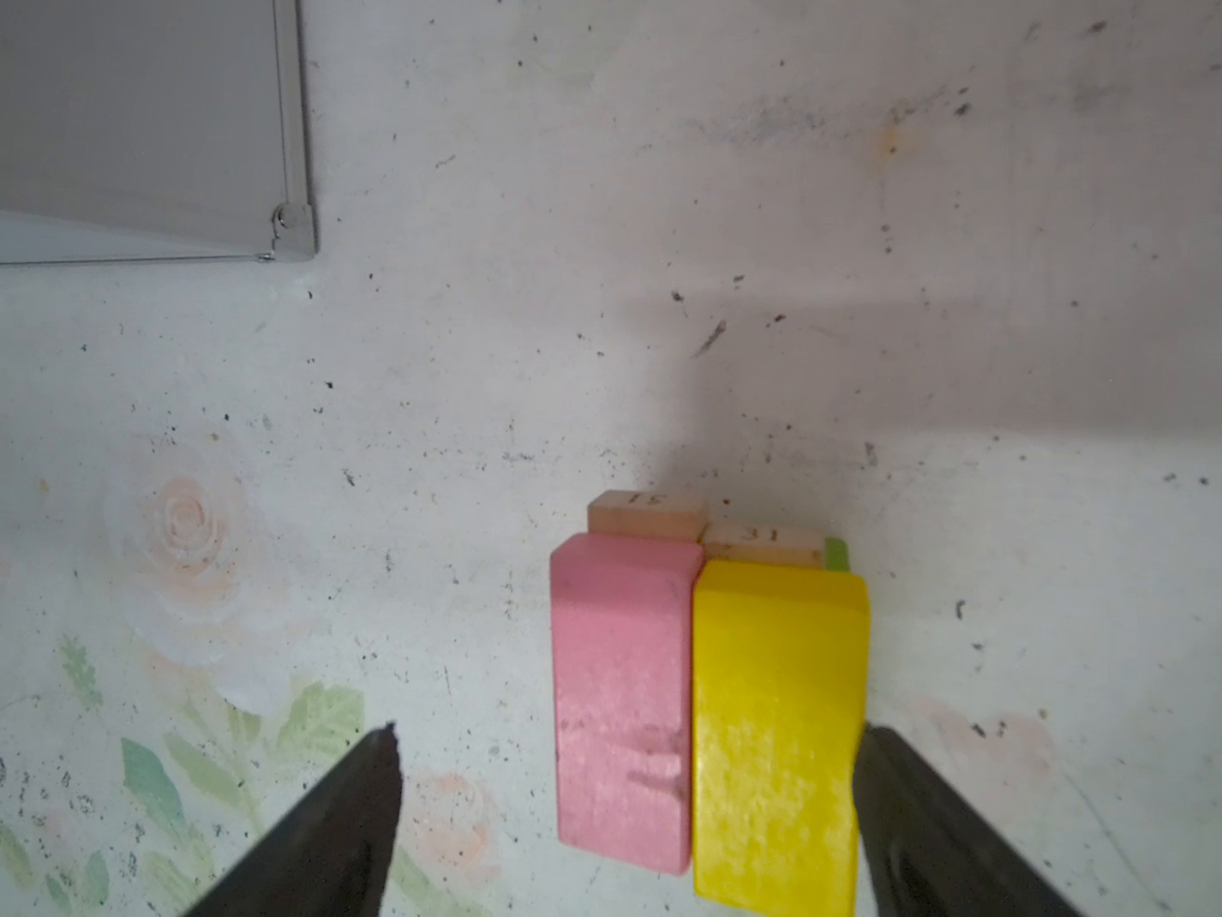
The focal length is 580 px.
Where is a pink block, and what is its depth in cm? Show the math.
Position in the image: (624, 583)
Opposite edges: (614, 857), (627, 538)
Span in the image = √((627 - 614)² + (857 - 538)²) = 319 px
Actual span ≈ 6.2 cm
Depth = focal length × actual span / span in the image = 580 × 6.2 / 319 = 11.3 cm
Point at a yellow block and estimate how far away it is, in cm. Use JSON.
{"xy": [778, 629], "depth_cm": 10.1}
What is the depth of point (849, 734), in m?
0.099
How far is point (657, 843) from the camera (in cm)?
11.5
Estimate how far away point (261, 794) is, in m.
0.240
